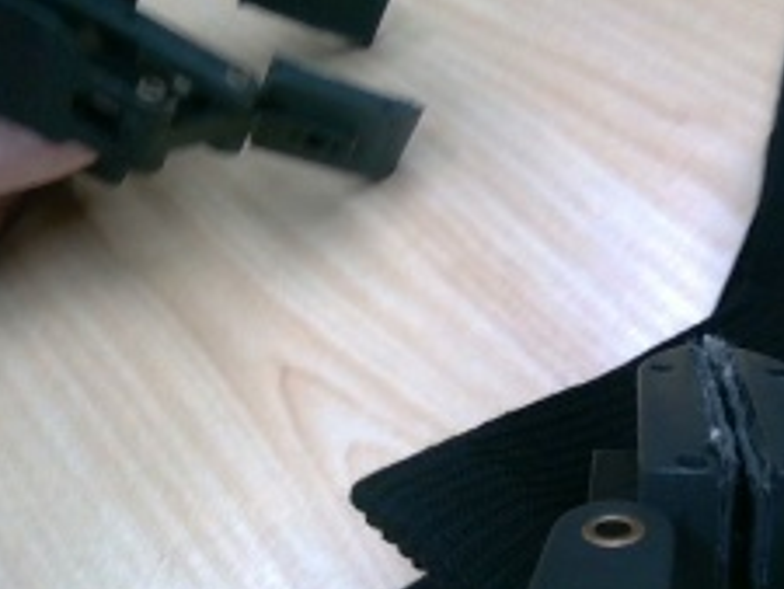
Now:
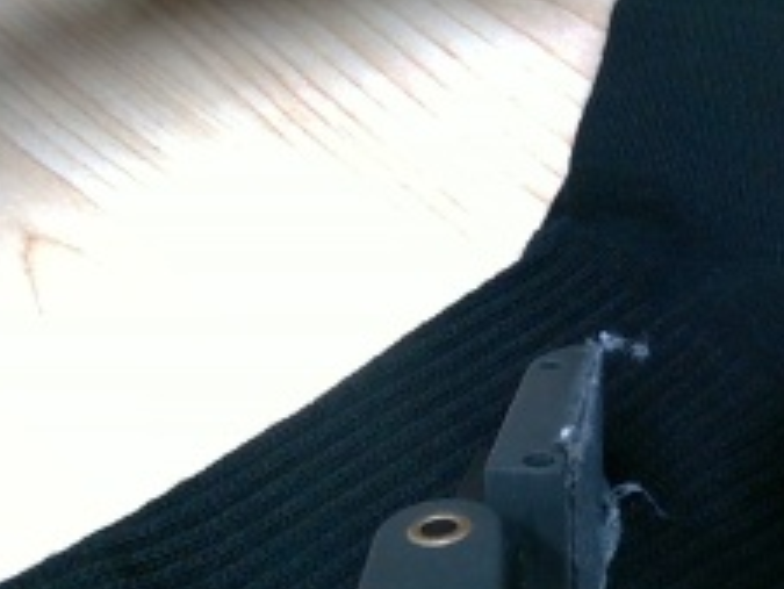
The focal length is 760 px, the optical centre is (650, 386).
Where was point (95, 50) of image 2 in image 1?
[313, 210]
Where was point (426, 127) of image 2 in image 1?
[568, 276]
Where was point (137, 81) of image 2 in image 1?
[346, 237]
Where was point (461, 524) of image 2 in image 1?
on the gripper
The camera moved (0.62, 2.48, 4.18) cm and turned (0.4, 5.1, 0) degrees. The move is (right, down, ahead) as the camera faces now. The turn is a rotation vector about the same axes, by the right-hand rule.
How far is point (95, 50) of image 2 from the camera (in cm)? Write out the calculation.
In image 1: (313, 210)
Lens distortion: small
With the camera's turn undone = (313, 210) rotated by (-0.4, -5.1, 0) degrees = (229, 208)
Disparity in y = 208 - 50 = 158 px
Pixels from centre = 208 - 386 = -178 px
Depth = (focal length · move down - pixels from centre · move ahead) / disparity = (760 · 2.48 - (-178) · 4.18) / 158 = (1884.8 - (-744.04)) / 158 = 2628.84 / 158 = 16.6 cm
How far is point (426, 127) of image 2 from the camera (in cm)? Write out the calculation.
In image 1: (568, 276)
Lens distortion: small
With the camera's turn undone = (568, 276) rotated by (-0.4, -5.1, 0) degrees = (499, 280)
Disparity in y = 280 - 127 = 153 px
Pixels from centre = 280 - 386 = -106 px
Depth = (focal length · move down - pixels from centre · move ahead) / disparity = (760 · 2.48 - (-106) · 4.18) / 153 = (1884.8 - (-443.08)) / 153 = 2327.88 / 153 = 15.2 cm
